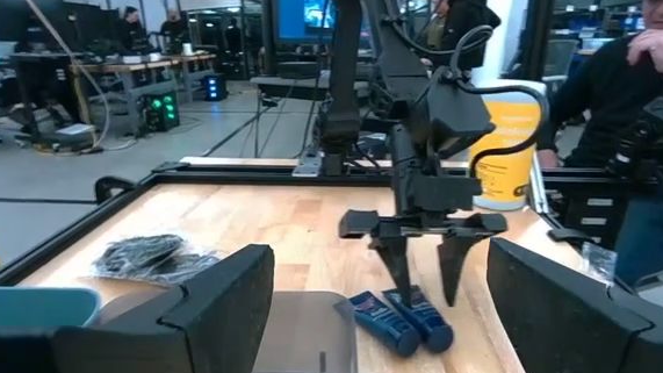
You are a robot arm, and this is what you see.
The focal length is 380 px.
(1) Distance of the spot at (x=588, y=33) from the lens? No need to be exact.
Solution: Roughly 4.6m
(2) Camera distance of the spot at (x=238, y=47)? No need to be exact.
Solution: Roughly 5.5m
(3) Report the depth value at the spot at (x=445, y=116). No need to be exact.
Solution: Roughly 0.3m
